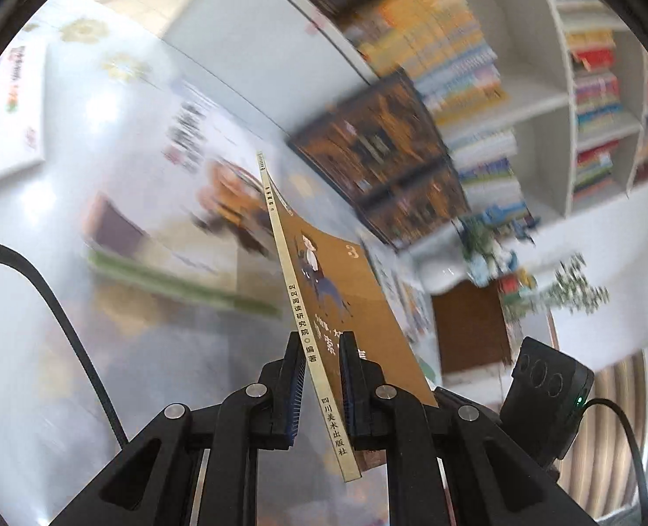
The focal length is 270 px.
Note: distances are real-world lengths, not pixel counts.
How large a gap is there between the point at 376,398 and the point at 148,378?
0.16 metres

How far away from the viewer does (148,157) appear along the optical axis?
198 millimetres

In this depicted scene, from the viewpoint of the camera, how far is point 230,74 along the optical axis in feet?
1.08

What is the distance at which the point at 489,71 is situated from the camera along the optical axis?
1.100 feet

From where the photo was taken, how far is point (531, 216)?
0.68 metres

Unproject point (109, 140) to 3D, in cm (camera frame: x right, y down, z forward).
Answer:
(-19.8, -11.6, 17.1)

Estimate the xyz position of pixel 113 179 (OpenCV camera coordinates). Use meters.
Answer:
(-0.175, -0.071, 0.165)

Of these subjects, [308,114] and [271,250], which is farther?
[308,114]

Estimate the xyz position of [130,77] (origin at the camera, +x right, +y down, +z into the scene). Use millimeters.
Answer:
(-226, -221, 196)

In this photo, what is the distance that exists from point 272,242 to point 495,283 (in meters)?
0.75

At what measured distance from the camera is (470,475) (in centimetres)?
4.4

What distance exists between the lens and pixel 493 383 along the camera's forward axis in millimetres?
1537

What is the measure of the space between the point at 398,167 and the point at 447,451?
1.591 feet

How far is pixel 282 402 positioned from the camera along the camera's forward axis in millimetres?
77

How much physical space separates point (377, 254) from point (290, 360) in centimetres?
48.2

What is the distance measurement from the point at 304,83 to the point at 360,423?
0.44m

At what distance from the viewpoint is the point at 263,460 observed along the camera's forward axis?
0.630 feet

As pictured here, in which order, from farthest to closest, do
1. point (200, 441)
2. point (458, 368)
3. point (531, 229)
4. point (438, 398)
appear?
point (458, 368)
point (531, 229)
point (438, 398)
point (200, 441)

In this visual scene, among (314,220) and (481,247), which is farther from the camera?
(481,247)

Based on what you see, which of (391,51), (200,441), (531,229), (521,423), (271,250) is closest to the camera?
(200,441)

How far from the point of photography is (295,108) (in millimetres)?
396

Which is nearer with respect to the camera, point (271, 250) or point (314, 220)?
point (271, 250)

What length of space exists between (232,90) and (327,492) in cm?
58.1
